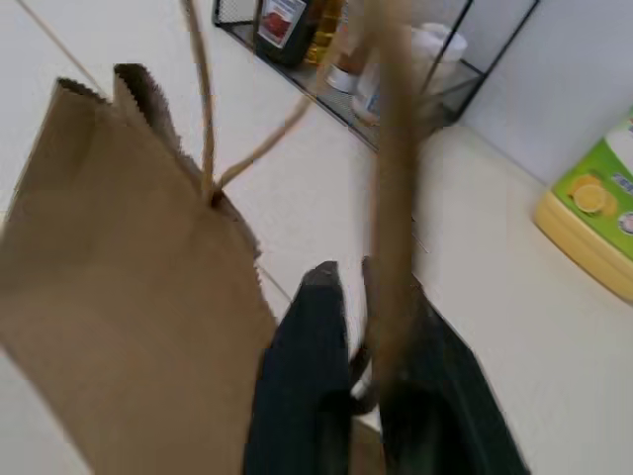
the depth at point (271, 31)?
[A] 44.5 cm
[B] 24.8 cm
[A] 44.5 cm
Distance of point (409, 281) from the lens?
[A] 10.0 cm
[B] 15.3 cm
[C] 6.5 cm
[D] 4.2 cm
[C] 6.5 cm
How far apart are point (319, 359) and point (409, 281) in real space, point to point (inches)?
0.8 in.
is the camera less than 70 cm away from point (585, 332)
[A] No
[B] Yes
[B] Yes
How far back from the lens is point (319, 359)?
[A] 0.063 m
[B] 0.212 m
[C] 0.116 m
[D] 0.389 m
[A] 0.063 m
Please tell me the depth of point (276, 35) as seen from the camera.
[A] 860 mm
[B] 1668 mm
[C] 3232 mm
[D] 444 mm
[D] 444 mm
